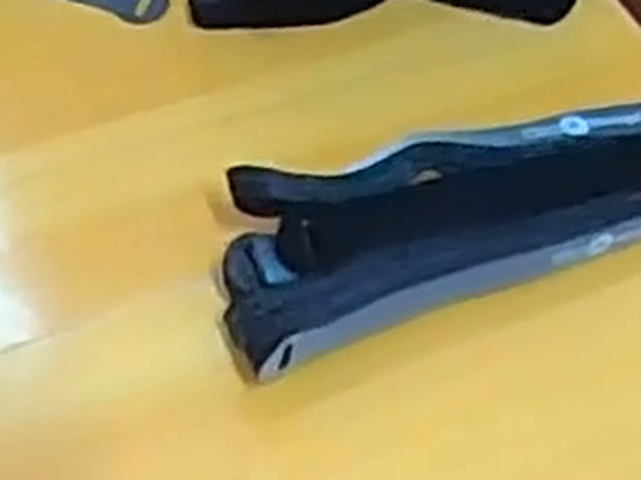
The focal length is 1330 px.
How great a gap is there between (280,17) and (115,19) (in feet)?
0.267

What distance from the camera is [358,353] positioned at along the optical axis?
21.89 inches

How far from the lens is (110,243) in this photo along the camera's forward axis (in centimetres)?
56.9

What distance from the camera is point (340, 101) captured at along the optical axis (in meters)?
0.621

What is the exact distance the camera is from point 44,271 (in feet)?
1.832

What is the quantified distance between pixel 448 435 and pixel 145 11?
265mm

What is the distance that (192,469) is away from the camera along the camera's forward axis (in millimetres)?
520

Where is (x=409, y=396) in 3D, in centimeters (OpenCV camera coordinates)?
(3.6, 6.3, 54.8)

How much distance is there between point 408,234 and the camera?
1.796 ft

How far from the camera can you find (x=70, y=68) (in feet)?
2.129

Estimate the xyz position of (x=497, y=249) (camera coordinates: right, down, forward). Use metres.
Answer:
(0.073, 0.004, 0.550)

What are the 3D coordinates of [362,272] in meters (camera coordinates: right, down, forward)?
(0.017, 0.013, 0.537)

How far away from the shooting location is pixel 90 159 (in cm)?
59.6

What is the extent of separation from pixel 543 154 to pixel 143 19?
0.221 m

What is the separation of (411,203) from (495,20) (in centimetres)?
15.6

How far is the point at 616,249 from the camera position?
57.3 cm
